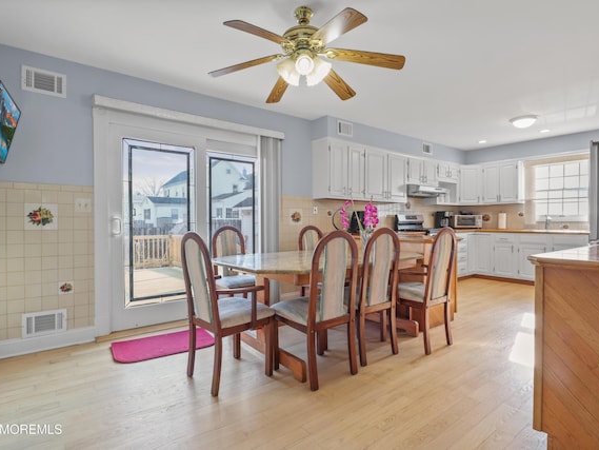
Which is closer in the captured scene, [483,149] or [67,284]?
[67,284]

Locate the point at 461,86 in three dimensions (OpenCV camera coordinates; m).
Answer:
(1.73, -1.48, 3.58)

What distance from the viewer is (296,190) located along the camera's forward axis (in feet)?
15.0

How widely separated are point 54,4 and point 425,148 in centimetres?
553

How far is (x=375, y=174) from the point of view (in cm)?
511

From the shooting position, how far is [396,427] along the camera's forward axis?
1756mm

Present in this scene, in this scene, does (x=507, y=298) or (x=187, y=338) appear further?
(x=507, y=298)

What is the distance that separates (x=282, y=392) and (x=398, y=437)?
742 mm

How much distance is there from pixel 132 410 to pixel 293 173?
3293 mm

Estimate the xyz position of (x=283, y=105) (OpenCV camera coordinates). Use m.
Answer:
(-0.20, -1.50, 4.16)

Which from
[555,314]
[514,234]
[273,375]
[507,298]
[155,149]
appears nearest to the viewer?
[555,314]

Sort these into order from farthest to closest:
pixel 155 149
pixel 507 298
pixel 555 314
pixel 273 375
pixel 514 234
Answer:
pixel 514 234
pixel 507 298
pixel 155 149
pixel 273 375
pixel 555 314

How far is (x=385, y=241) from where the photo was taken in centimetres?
250

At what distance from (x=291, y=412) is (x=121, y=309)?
2144 mm

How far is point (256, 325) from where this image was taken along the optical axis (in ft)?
7.31

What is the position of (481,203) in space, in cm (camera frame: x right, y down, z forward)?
(355, -41, 654)

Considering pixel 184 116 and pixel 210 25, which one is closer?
pixel 210 25

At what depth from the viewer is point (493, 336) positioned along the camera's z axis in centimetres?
312

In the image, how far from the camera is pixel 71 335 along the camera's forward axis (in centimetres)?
289

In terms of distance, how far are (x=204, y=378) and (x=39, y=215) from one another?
1.98m

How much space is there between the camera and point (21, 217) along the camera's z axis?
106 inches

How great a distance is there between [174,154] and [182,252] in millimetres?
1799

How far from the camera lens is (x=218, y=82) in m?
3.42
